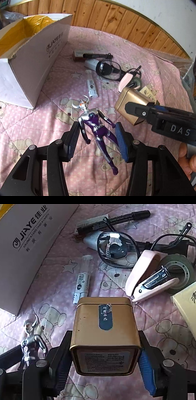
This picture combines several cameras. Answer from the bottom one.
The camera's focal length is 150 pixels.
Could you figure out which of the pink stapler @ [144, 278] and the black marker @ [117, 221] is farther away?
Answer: Of the pink stapler @ [144, 278] and the black marker @ [117, 221], the one farther from the camera is the black marker.
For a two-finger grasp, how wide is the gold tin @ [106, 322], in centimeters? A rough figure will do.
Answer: The gold tin @ [106, 322] has a width of 4 centimeters.
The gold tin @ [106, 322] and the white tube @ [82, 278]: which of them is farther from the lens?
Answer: In terms of distance to the camera, between the gold tin @ [106, 322] and the white tube @ [82, 278] the larger belongs to the white tube.
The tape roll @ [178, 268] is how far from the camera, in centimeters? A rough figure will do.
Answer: Along the camera's viewing axis, the tape roll @ [178, 268] is 16 centimeters out.
